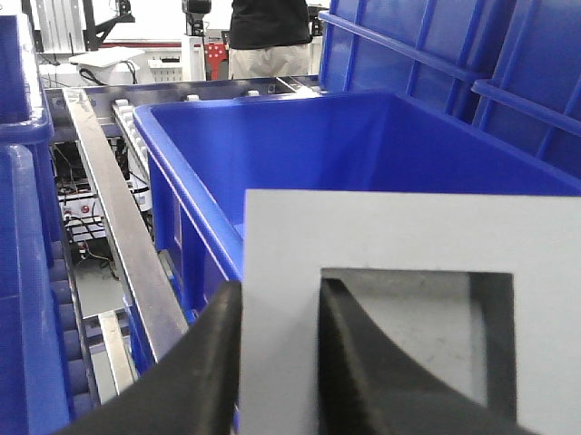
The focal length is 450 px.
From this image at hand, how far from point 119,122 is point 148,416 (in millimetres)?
913

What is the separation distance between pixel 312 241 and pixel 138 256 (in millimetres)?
410

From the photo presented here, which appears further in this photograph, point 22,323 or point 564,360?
point 22,323

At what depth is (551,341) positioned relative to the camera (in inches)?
4.62

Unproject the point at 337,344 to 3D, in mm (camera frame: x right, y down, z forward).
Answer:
(12, 31, 95)

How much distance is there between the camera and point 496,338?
0.12m

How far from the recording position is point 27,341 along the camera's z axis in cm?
22.0

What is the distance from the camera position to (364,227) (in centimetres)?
12.0

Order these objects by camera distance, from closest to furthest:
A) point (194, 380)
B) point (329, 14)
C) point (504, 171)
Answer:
point (194, 380)
point (504, 171)
point (329, 14)

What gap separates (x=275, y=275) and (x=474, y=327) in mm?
59

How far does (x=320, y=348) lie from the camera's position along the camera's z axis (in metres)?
0.11

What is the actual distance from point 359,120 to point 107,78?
4.428 ft

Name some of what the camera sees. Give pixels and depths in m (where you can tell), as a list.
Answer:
- person (266, 37)
- blue bin (181, 162): 0.372 m

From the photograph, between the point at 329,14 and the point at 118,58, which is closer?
the point at 329,14

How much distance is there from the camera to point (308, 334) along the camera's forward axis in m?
0.12

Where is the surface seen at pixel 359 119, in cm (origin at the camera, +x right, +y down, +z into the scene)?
(10.6, -10.7, 60.3)

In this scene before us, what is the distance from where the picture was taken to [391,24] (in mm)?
853

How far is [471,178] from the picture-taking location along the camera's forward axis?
1.673ft
